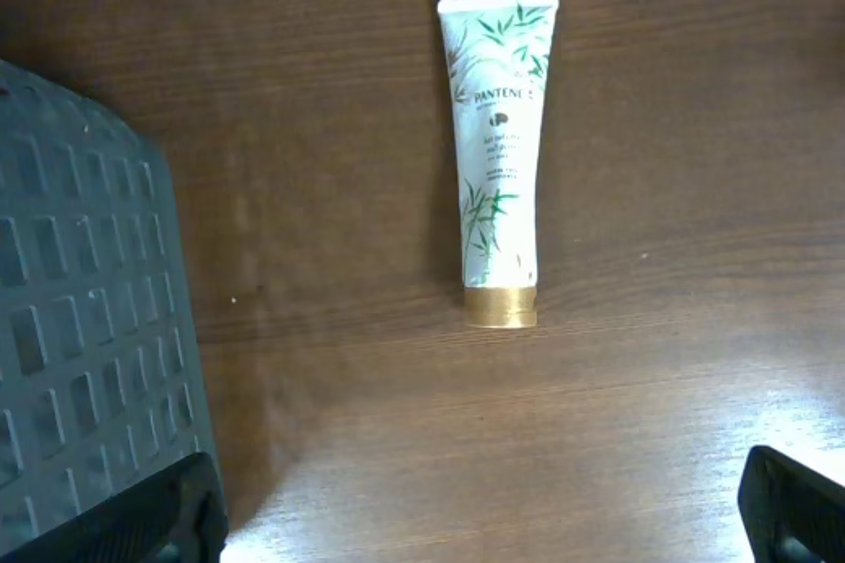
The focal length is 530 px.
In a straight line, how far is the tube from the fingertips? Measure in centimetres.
30.9 centimeters
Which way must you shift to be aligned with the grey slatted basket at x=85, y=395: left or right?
Left
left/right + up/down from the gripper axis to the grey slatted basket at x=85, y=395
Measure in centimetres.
Left: 18.6 centimeters, down: 7.8 centimeters
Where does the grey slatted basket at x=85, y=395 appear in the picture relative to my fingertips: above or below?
Above
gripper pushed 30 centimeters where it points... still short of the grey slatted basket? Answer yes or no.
No
